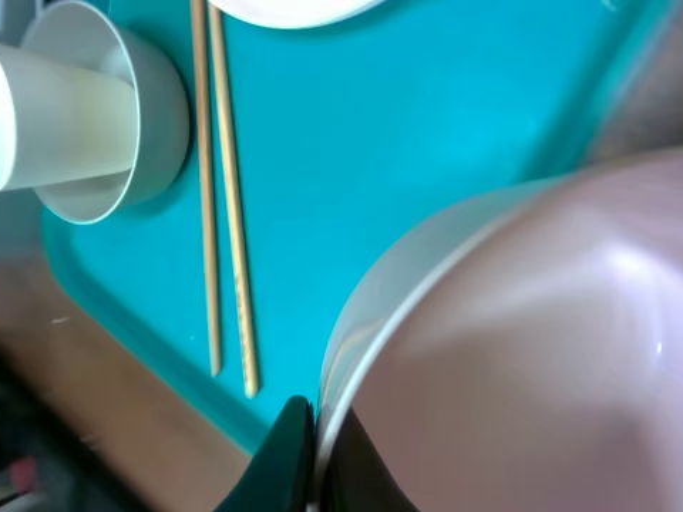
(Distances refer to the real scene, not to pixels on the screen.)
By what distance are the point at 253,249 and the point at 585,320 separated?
0.558 feet

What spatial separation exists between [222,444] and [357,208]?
19.1 centimetres

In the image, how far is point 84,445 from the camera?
1.253 ft

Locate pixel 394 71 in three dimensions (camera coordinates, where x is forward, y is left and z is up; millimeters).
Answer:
(208, -24, 83)

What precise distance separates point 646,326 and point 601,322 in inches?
0.54

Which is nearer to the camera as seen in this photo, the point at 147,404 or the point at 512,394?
the point at 512,394

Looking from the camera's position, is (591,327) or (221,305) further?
(221,305)

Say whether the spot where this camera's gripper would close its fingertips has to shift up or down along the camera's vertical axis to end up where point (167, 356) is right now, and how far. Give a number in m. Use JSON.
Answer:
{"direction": "down", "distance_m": 0.033}

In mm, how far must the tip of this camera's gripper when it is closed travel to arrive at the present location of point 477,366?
75

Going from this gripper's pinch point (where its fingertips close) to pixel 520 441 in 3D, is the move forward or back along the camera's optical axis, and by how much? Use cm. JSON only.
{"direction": "forward", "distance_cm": 5.6}

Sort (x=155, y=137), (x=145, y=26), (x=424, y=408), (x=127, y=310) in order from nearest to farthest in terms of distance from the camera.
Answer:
(x=424, y=408) < (x=155, y=137) < (x=145, y=26) < (x=127, y=310)

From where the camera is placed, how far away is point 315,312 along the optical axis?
0.250 m

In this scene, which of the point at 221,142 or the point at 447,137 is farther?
the point at 221,142

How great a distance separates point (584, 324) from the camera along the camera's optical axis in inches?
6.10

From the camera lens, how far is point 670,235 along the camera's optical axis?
0.147m

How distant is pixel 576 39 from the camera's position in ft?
0.575

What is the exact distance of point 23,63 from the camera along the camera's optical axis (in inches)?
8.16

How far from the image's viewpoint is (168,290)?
0.301m

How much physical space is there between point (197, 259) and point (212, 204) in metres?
0.039

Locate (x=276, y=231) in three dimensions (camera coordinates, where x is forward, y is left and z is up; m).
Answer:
(0.252, 0.036, 0.014)

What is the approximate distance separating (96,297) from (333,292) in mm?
193

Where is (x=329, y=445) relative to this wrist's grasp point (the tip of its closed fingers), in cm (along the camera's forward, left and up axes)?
(-2.3, -0.4, 0.5)

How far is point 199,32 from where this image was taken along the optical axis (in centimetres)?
24.8

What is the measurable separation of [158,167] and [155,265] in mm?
79

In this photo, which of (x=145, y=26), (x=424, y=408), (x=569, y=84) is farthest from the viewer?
(x=145, y=26)

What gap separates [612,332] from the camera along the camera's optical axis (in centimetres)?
15.5

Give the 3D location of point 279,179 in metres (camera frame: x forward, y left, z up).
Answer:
(0.246, 0.034, 0.041)
